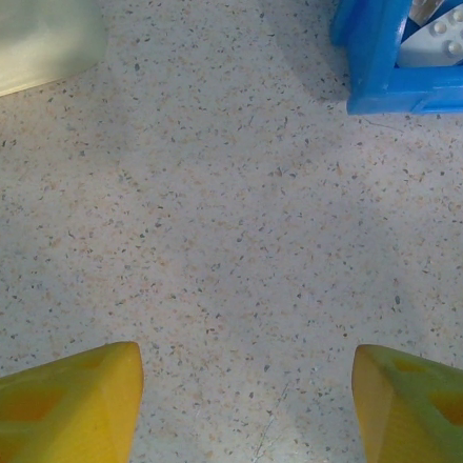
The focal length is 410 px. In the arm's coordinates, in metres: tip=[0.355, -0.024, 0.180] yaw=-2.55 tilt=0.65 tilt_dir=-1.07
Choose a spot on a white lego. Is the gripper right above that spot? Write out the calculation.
White lego: at (455, 37)
Where the gripper would land: (228, 315)
Gap right in the picture: about 0.146 m
Gap up in the picture: about 0.180 m
Picture right, in the arm's axes = (cos(yaw), sin(yaw)) = (cos(-2.55), sin(-2.55)) = (-0.830, -0.558)
Picture up, in the arm's axes = (-sin(yaw), cos(yaw)) = (0.558, -0.830)
Move = gap right * picture right + gap up * picture up = 0.146 * (-0.830, -0.558) + 0.180 * (0.558, -0.830) = (-0.021, -0.231) m
Target = tip + move = (0.355, -0.024) + (-0.021, -0.231) = (0.334, -0.255) m
Distance to move = sqrt((-0.021)^2 + (-0.231)^2) = 0.232 m
Lined up (within 0.02 m)? 0.232 >= 0.02, so no
